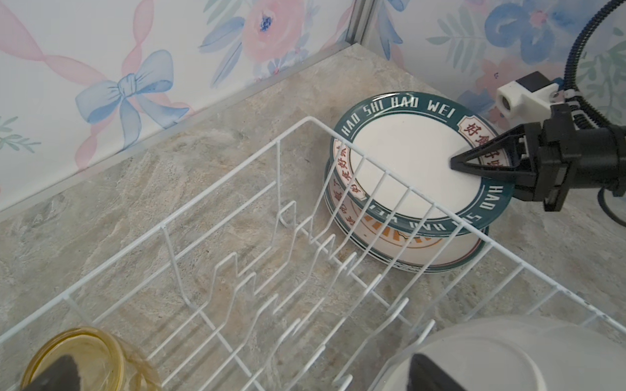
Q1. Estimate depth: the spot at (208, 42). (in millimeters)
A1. 471

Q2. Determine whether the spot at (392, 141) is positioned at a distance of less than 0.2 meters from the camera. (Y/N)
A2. N

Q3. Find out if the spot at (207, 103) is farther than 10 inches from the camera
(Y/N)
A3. Y

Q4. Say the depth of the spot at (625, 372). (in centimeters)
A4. 22.8

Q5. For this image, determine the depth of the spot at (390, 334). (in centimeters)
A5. 37.6

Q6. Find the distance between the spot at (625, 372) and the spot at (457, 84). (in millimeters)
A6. 550

